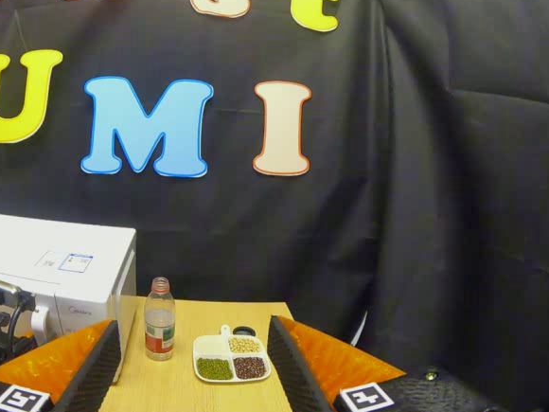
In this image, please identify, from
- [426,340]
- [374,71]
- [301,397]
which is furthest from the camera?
[374,71]

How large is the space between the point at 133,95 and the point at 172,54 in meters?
0.169

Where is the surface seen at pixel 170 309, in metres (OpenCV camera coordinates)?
(-0.172, 0.208, 0.480)

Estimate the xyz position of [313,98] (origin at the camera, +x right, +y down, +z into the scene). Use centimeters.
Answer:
(13.0, -35.0, 84.1)

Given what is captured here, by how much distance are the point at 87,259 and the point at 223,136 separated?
0.510 m

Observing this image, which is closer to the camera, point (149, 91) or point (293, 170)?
point (149, 91)

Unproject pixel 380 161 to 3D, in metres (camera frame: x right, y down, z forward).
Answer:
(0.335, -0.148, 0.890)

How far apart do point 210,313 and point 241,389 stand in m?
0.276

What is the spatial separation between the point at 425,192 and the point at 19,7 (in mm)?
1346

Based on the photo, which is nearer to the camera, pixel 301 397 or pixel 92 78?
pixel 301 397

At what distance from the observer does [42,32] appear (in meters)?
0.532

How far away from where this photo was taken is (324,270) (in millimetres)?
925

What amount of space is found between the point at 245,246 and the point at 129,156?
1.427ft

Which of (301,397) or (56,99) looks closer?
(301,397)

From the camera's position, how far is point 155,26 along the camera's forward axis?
655 mm

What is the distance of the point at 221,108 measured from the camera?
768mm

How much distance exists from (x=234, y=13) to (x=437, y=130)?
68.7 cm

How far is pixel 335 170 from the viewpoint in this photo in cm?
90.1

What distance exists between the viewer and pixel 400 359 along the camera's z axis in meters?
0.727

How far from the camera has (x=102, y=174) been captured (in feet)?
2.305

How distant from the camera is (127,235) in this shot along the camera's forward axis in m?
0.560

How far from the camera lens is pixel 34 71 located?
0.557 m

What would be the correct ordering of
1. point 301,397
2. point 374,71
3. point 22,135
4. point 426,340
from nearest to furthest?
1. point 301,397
2. point 22,135
3. point 426,340
4. point 374,71
